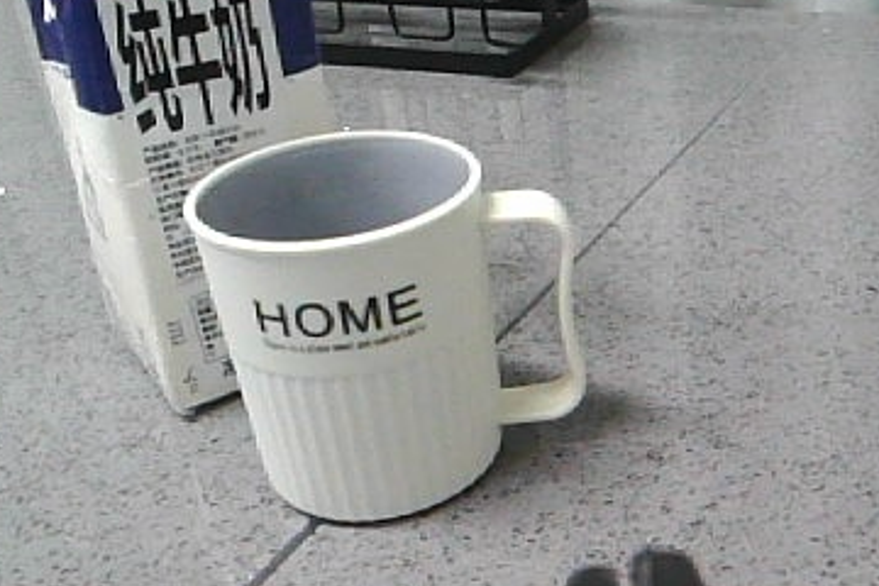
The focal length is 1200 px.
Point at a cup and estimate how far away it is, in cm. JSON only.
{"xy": [343, 242], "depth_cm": 31.3}
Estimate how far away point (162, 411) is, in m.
0.423
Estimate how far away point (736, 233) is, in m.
0.517
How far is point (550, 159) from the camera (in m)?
0.598
